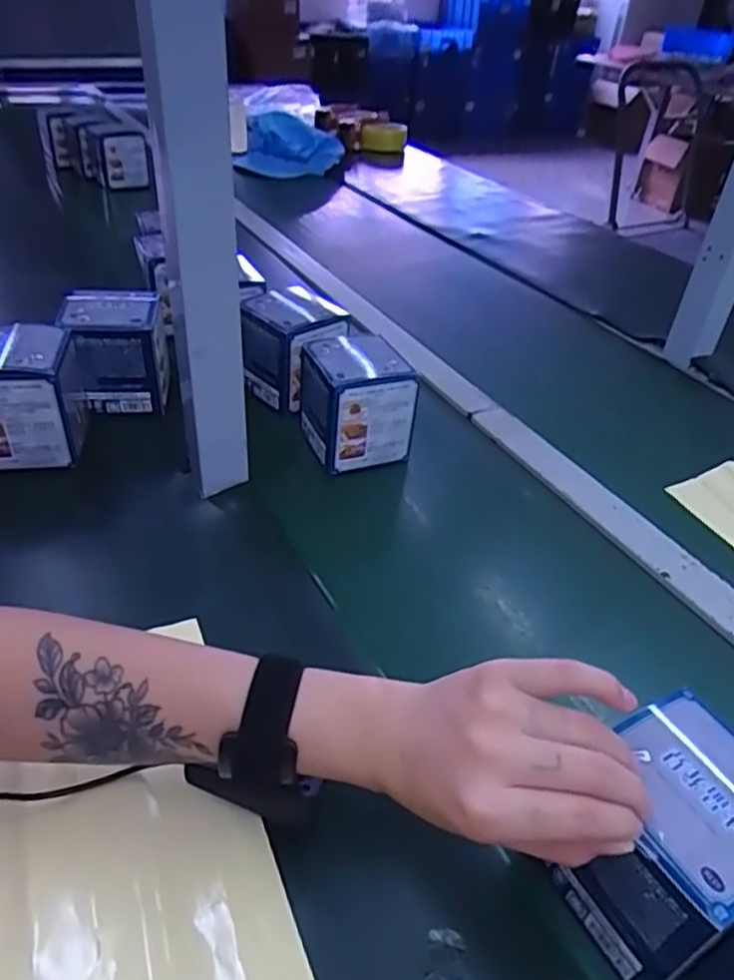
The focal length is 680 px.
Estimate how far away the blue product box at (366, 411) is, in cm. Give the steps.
Opposite edges: (357, 331), (357, 470)
Physical span ≈ 12.5 cm
Apparent span = 470 - 331 = 139 px
Distance = focal length · physical span / apparent span = 680 · 12.5 / 139 = 61.2 cm
